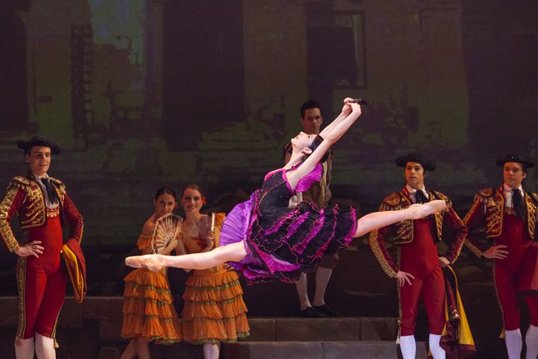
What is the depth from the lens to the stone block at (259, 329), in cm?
1606.2
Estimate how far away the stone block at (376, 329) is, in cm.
1612.5
